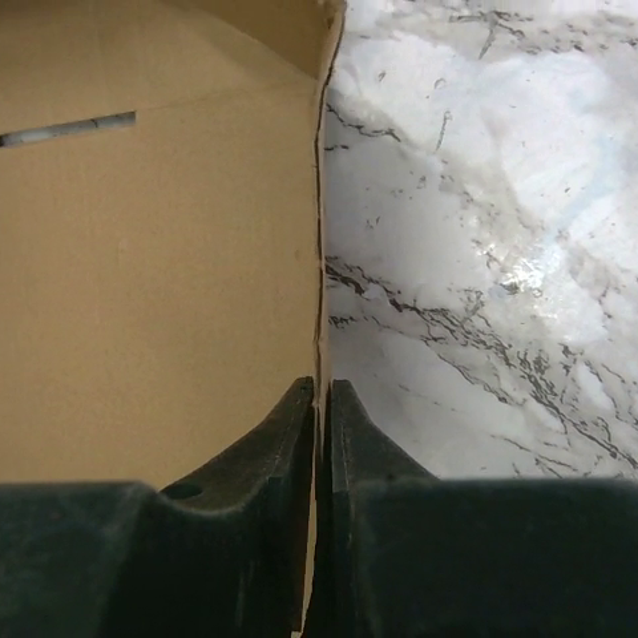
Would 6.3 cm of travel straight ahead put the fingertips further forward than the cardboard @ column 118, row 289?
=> yes
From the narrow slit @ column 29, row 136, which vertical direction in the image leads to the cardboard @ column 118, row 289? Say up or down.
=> down
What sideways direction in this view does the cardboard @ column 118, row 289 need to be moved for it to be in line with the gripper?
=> right
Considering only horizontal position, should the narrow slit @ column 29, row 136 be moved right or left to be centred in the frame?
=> right
